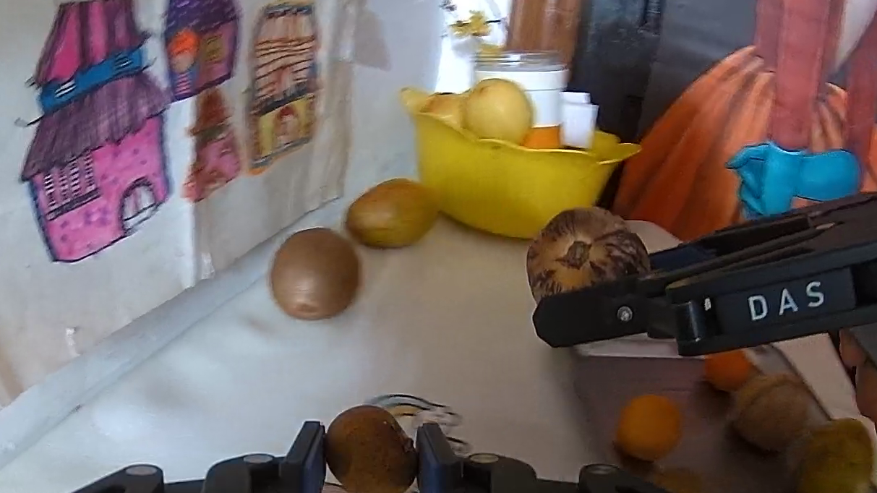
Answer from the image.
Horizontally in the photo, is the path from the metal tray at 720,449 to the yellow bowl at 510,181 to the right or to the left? left
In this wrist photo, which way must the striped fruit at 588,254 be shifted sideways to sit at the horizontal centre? left
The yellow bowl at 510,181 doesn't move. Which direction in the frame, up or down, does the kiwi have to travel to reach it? up
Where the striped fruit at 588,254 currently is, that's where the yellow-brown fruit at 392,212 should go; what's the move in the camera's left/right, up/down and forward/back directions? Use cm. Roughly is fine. 6 to the right, then 5 down, then 22 back
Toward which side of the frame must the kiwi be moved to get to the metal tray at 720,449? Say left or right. right
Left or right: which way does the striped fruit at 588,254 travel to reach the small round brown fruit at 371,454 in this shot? left
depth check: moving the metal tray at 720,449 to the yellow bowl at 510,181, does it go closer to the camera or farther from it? farther
